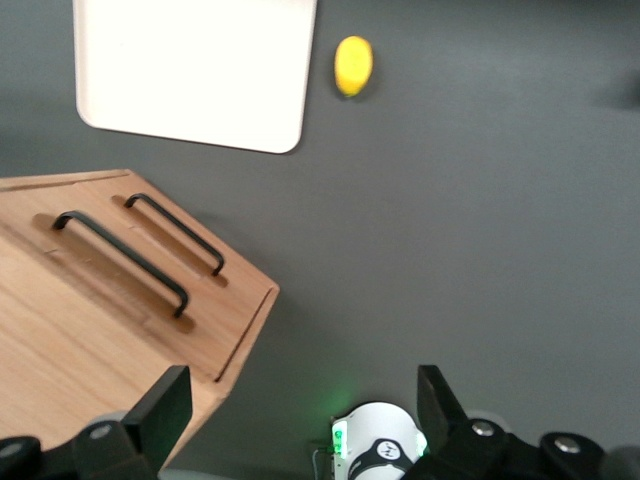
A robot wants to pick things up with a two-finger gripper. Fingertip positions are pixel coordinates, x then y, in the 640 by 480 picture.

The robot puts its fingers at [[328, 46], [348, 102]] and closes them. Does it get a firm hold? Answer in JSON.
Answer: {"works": false, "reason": "slips"}

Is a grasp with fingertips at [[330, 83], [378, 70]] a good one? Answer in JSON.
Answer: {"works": true}

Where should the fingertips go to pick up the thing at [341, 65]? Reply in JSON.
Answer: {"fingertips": [[329, 68], [376, 67]]}

